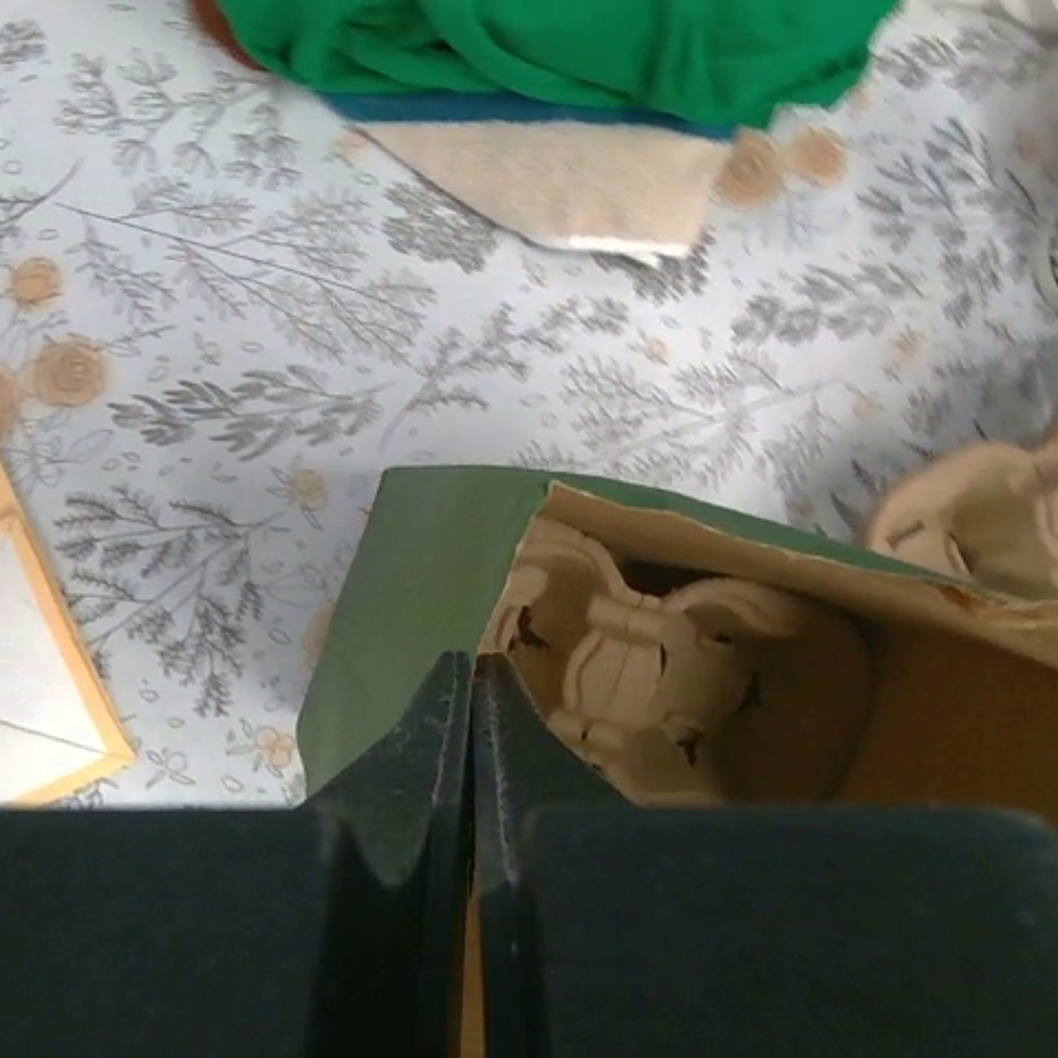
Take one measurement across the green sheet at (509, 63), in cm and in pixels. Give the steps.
Physical size ≈ 24.5 cm
Opposite edges: (261, 63), (865, 63)
Apparent size = 865 - 261 = 604 px
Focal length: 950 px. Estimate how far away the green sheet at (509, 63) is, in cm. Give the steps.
Distance from the camera = focal length × physical size / apparent size = 950 × 24.5 / 604 = 38.5 cm
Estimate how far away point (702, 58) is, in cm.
35.3
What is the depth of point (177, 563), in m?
0.388
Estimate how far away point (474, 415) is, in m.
0.417
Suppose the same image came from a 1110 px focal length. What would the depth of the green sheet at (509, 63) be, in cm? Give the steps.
Distance from the camera = focal length × physical size / apparent size = 1110 × 24.5 / 604 = 45.0 cm
